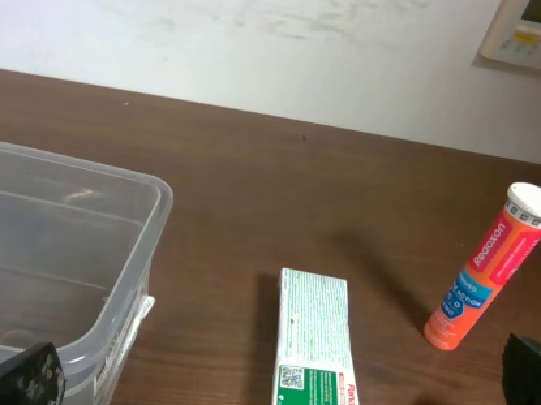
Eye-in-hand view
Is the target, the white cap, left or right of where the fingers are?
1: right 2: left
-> 1
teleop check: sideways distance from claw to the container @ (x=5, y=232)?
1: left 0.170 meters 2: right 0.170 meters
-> 1
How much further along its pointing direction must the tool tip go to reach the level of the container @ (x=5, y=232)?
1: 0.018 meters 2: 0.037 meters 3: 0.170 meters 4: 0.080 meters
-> 3
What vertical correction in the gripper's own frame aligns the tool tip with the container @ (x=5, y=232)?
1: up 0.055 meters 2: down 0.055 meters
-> 2
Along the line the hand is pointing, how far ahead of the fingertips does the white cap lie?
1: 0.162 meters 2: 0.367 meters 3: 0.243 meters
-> 1
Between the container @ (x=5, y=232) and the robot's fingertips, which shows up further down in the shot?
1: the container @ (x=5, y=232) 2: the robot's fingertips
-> 2
